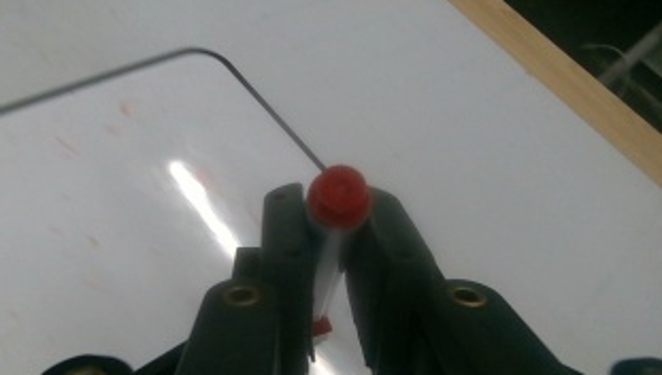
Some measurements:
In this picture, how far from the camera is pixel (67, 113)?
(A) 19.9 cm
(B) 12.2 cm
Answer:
A
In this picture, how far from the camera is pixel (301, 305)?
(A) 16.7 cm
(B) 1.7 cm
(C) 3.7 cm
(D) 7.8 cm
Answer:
D
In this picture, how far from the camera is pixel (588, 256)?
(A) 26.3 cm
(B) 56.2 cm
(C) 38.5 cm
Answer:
A
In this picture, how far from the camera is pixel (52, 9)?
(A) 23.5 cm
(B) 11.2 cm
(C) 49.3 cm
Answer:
A
